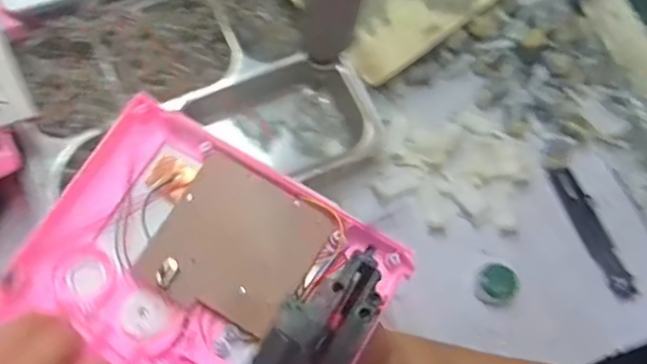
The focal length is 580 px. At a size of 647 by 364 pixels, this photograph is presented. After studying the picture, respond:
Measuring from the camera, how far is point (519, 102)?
554 millimetres

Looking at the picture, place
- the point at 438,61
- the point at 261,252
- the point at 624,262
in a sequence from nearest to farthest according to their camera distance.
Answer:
1. the point at 261,252
2. the point at 624,262
3. the point at 438,61

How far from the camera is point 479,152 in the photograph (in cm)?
53.9

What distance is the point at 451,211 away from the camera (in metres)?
0.518

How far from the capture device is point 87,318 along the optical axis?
264mm

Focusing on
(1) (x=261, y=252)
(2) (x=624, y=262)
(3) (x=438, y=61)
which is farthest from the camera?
(3) (x=438, y=61)

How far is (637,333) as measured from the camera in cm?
49.7

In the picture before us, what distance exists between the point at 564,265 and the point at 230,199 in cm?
33.5

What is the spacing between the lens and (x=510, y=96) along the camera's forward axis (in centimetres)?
55.6

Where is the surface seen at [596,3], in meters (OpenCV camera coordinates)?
(0.255, -0.166, 0.592)

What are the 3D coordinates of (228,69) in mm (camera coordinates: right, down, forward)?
(-86, -99, 518)

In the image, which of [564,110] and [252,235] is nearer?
[252,235]

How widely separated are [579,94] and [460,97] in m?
0.105

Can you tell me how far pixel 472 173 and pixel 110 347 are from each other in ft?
1.201

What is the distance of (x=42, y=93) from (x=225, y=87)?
15.6cm

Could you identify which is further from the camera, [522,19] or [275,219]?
[522,19]

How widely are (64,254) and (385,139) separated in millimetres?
306

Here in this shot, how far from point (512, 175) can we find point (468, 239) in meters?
0.072

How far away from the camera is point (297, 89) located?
1.735ft

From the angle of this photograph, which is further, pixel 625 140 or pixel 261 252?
pixel 625 140

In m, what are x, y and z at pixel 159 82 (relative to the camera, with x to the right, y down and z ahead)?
(-0.142, -0.085, 0.495)

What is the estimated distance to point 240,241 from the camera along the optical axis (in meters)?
0.286

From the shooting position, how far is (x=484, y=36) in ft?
1.803
